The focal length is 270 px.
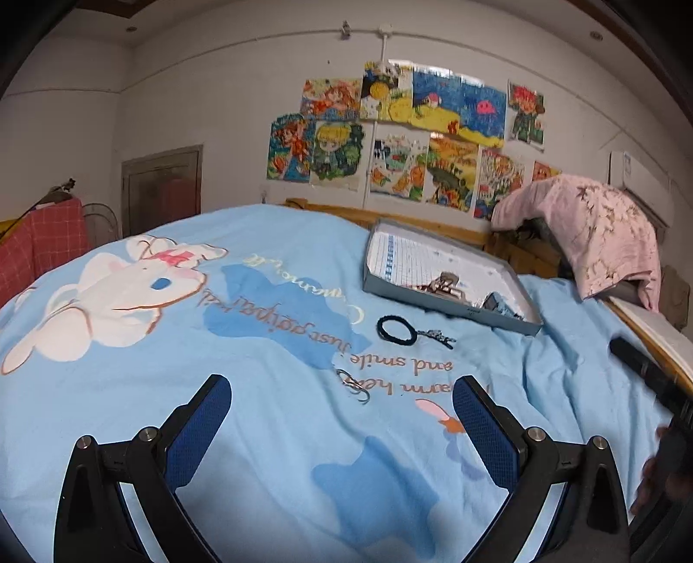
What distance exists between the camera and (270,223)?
482mm

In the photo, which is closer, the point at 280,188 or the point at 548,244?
the point at 548,244

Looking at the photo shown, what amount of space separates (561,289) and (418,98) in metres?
1.073

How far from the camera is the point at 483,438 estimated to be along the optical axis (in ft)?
0.249

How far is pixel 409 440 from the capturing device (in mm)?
166

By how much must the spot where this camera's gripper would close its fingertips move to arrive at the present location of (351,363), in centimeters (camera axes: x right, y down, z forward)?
(1.0, 2.8, 14.1)

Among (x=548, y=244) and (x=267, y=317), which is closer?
(x=267, y=317)

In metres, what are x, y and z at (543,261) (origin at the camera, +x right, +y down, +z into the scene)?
(0.739, -0.150, 0.771)

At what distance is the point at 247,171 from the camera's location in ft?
4.150

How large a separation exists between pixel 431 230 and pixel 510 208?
0.393m

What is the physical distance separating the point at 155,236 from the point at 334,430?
0.444m

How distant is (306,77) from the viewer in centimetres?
100.2

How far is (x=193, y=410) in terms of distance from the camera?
0.245 ft

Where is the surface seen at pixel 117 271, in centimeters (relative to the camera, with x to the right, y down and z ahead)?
(-29.4, -4.0, 25.5)

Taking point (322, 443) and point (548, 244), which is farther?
point (548, 244)

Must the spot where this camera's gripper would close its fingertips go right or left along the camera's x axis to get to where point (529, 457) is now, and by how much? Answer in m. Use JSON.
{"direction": "right", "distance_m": 0.054}

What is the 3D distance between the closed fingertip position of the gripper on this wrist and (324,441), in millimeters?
74

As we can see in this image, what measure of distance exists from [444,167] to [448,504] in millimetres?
1313

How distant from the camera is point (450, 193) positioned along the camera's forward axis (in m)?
1.143

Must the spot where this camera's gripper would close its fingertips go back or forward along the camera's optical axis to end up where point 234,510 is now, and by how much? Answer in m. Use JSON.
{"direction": "back", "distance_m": 0.029}

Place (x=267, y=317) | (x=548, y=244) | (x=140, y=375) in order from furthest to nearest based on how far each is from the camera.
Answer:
(x=548, y=244) > (x=267, y=317) > (x=140, y=375)

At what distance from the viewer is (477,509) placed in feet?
0.369

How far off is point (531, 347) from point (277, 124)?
1.427 metres

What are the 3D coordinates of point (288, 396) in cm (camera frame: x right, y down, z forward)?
(-4.2, 7.2, 19.3)

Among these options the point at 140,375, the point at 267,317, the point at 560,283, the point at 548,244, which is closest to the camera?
the point at 140,375

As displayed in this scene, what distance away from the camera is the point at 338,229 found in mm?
496

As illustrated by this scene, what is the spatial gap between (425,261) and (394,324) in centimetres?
21.5
